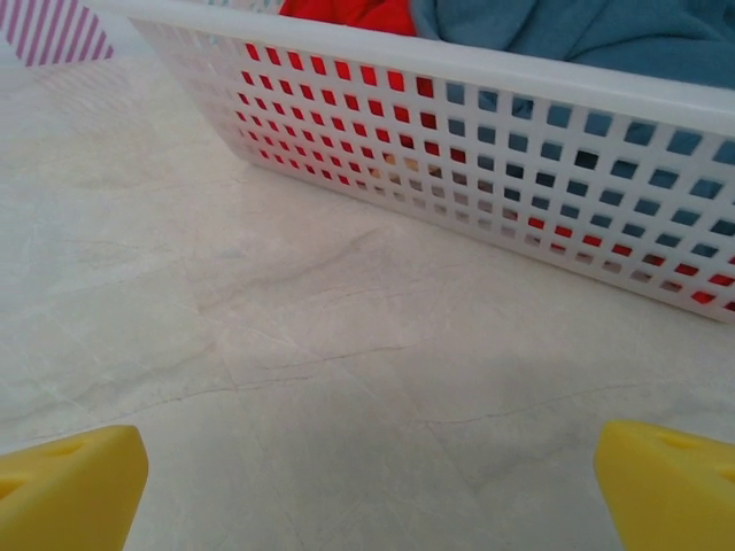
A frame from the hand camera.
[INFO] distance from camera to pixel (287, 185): 26.0 cm
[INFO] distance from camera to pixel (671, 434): 8.1 cm
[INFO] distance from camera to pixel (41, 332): 20.7 cm
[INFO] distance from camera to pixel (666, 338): 17.7 cm
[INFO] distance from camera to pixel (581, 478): 14.8 cm
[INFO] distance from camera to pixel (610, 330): 18.2 cm
